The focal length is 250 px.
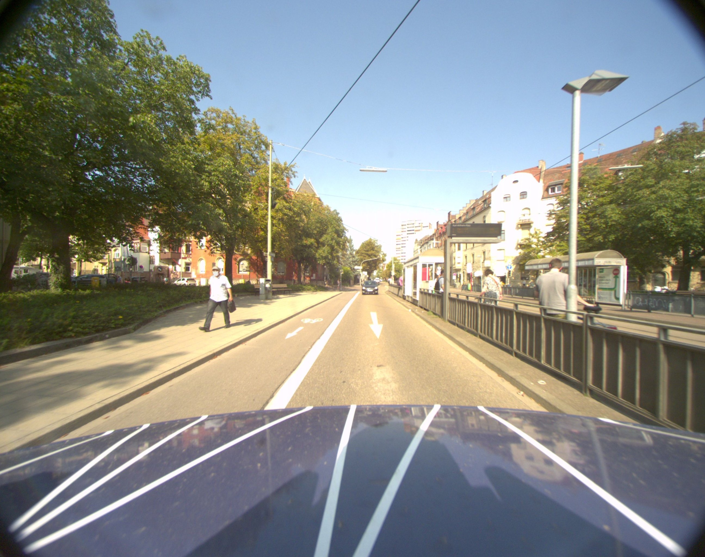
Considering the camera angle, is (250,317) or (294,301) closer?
(250,317)

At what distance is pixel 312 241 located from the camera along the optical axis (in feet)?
87.7

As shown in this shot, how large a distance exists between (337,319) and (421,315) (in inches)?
140

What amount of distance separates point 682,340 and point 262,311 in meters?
13.8

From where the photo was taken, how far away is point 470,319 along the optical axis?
245 inches

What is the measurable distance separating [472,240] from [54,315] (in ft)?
35.5

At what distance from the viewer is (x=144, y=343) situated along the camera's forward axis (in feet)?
18.6

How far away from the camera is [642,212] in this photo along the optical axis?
18.3m

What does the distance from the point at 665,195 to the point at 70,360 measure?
2895cm

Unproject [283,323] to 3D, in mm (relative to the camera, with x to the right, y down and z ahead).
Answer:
(-2529, 1511, 8851)

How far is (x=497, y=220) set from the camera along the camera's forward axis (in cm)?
4446

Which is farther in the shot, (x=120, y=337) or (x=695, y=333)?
(x=695, y=333)

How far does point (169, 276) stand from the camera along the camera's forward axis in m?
50.6

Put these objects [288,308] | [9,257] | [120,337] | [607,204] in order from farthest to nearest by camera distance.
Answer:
[607,204] → [9,257] → [288,308] → [120,337]

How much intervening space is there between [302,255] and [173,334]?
20.8m

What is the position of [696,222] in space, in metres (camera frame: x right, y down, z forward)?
(23.96, -4.12, 17.31)

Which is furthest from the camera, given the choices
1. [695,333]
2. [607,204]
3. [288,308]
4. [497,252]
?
[497,252]

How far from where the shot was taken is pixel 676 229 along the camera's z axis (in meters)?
16.6

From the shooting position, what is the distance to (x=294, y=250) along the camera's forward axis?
87.4ft

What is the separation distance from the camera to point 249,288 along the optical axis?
1836 centimetres

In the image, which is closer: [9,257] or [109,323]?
[109,323]

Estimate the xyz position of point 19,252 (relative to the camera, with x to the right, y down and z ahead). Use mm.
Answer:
(-23740, -2032, 17589)

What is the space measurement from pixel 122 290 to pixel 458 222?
6555cm
